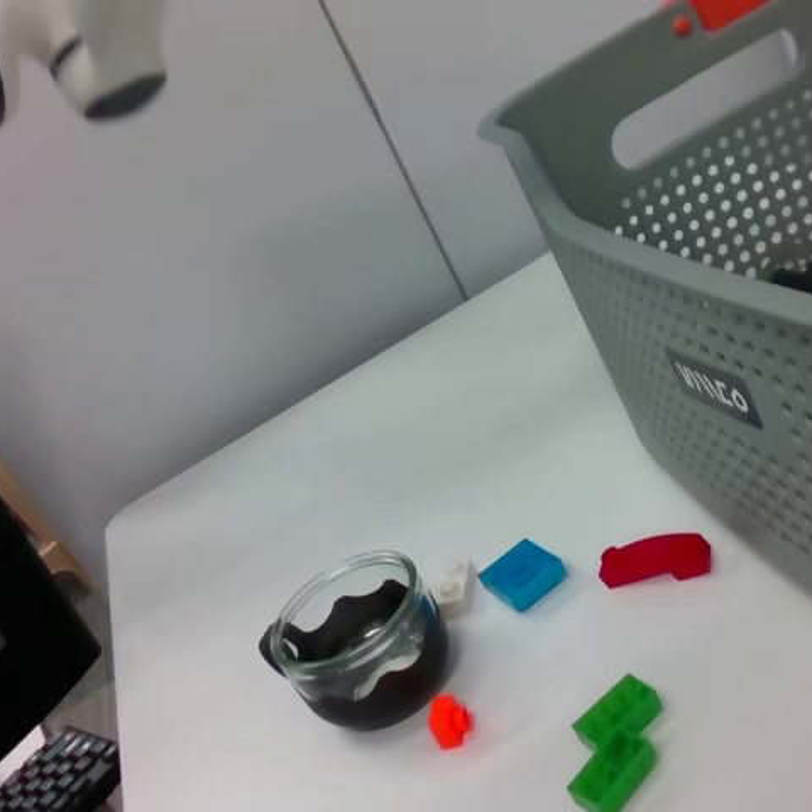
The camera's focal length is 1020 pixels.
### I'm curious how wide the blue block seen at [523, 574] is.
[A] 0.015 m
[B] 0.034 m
B

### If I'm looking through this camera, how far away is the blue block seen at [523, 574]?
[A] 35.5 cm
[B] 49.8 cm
B

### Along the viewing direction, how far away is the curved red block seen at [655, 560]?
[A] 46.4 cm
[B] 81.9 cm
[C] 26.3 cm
A

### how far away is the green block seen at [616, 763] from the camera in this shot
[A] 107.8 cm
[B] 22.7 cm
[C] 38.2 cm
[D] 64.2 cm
C

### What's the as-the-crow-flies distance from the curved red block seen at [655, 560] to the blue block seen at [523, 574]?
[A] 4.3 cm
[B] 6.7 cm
B

